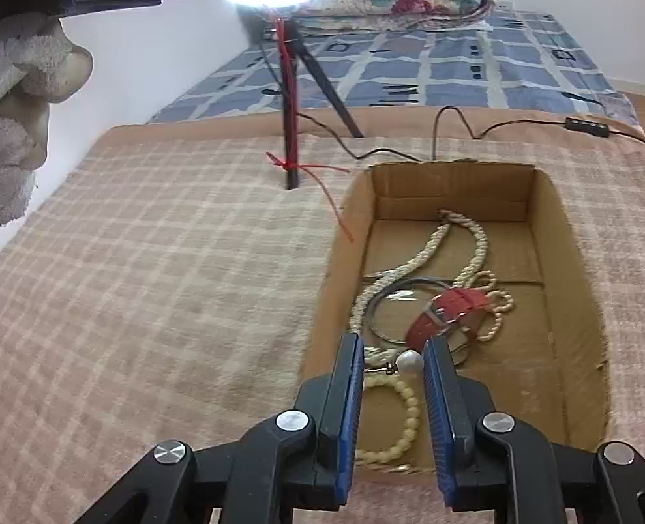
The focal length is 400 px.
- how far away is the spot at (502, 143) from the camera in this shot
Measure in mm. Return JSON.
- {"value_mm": 464}
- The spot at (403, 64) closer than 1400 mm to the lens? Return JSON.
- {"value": true}
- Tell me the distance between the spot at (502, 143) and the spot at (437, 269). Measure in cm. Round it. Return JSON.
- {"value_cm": 25}
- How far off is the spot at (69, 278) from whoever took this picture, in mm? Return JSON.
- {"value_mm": 434}
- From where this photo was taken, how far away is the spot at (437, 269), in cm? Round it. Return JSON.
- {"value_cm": 33}
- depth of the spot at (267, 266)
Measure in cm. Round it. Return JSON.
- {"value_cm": 38}
